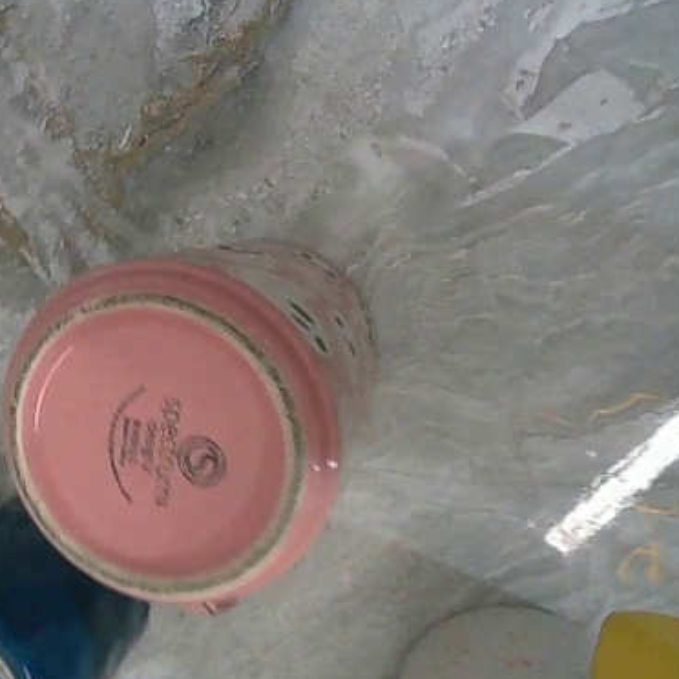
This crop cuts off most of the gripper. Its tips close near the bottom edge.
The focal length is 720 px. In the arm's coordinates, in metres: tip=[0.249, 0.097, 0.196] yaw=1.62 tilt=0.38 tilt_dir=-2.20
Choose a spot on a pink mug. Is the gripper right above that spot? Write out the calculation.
Pink mug: pixel (188, 391)
Where the gripper would land: (337, 480)
Offset right in the picture ≈ -0.033 m
Offset up in the picture ≈ 0.020 m
Picture right, in the arm's axes = (cos(yaw), sin(yaw)) = (cos(1.62), sin(1.62)) = (-0.049, 0.999)
Picture up, in the arm's axes = (-sin(yaw), cos(yaw)) = (-0.999, -0.049)
Move = offset right × picture right + offset up × picture up = -0.033 × (-0.049, 0.999) + 0.020 × (-0.999, -0.049) = (-0.018, -0.034) m
Target = tip + move = (0.249, 0.097) + (-0.018, -0.034) = (0.231, 0.063) m
Length of the move = √((-0.018)² + (-0.034)²) = 0.038 m
Lined up (within 0.02 m)? 0.038 ≥ 0.02, so no
